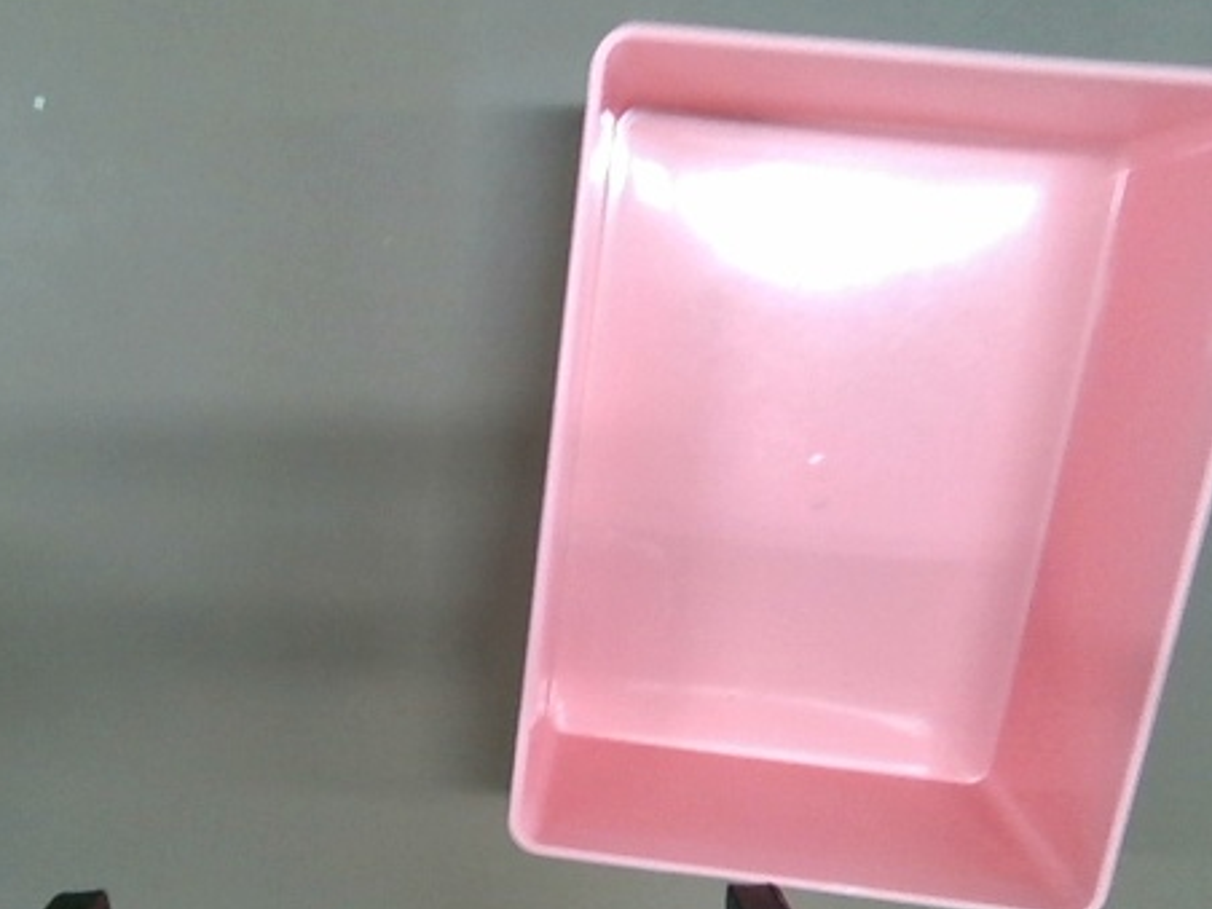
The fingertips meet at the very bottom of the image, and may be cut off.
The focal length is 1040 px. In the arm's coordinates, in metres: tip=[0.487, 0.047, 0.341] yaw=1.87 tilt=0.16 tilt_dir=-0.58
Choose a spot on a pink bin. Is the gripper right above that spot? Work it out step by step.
Pink bin: at (915, 309)
Spot straight below the gripper: (544, 499)
Error right in the picture: about 0.165 m
Error up in the picture: about 0.087 m
Picture right, in the arm's axes = (cos(yaw), sin(yaw)) = (cos(1.87), sin(1.87)) = (-0.295, 0.956)
Picture up, in the arm's axes = (-sin(yaw), cos(yaw)) = (-0.956, -0.295)
Move = error right * picture right + error up * picture up = 0.165 * (-0.295, 0.956) + 0.087 * (-0.956, -0.295) = (-0.132, 0.132) m
Goal = tip + move = (0.487, 0.047) + (-0.132, 0.132) = (0.355, 0.179) m
Length of the move = sqrt((-0.132)^2 + 0.132^2) = 0.187 m
Lined up (within 0.02 m)? 0.187 >= 0.02, so no
